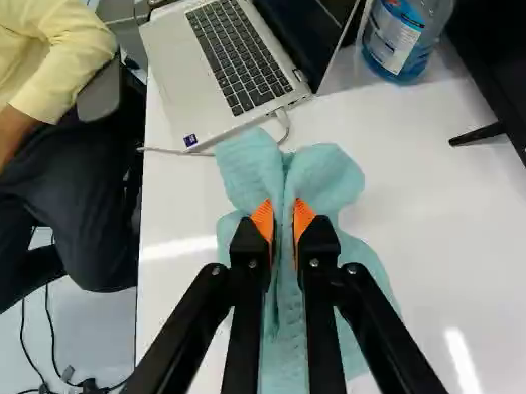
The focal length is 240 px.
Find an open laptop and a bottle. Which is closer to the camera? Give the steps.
Open laptop: at (173, 67), depth ≈ 42.4 cm
Bottle: at (405, 24), depth ≈ 30.3 cm
Depths: 30.3 < 42.4
Closer: bottle
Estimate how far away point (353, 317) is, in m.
0.12
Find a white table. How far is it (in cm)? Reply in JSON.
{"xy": [443, 248], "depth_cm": 28.5}
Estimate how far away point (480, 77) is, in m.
0.32
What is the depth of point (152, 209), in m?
0.34
